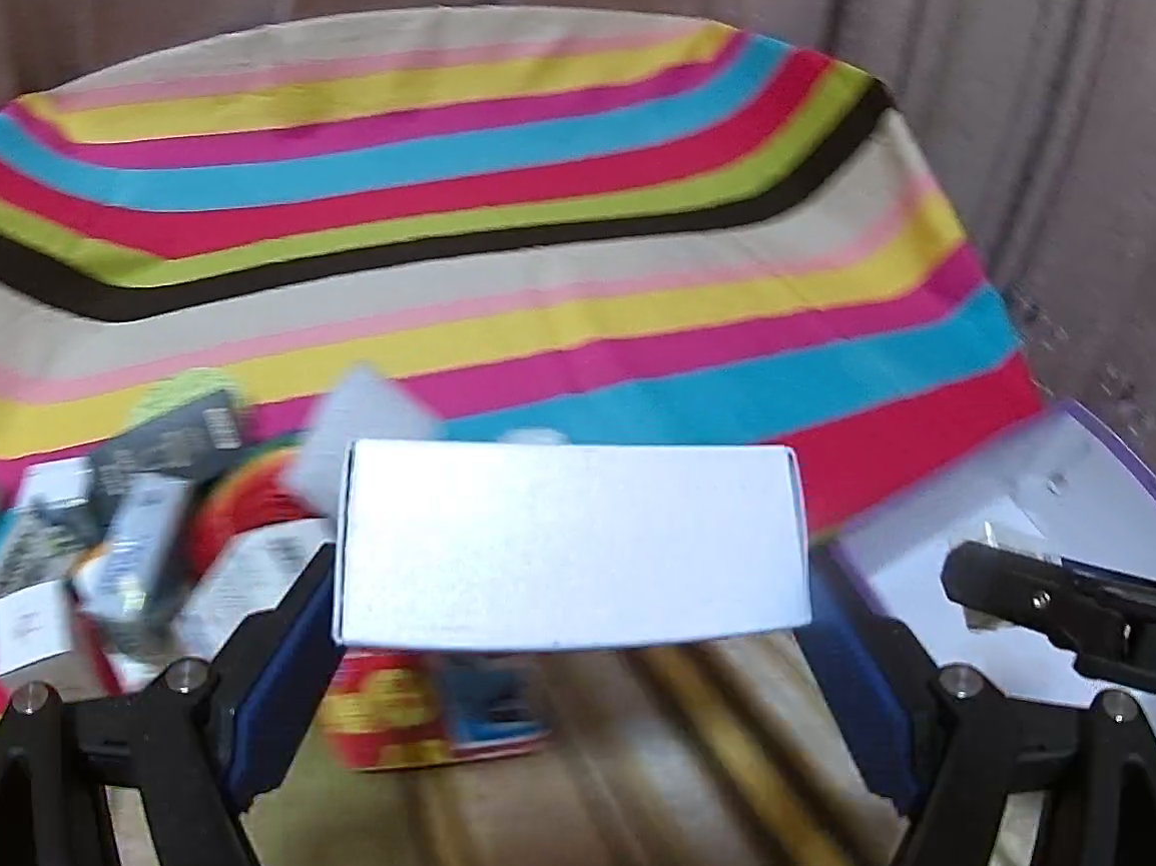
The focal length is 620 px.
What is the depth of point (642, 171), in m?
0.581
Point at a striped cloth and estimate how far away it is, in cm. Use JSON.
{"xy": [593, 226], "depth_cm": 50.7}
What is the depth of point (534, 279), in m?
0.435
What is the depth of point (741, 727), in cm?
15.4
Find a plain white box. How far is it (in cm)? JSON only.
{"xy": [465, 543], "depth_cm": 9.5}
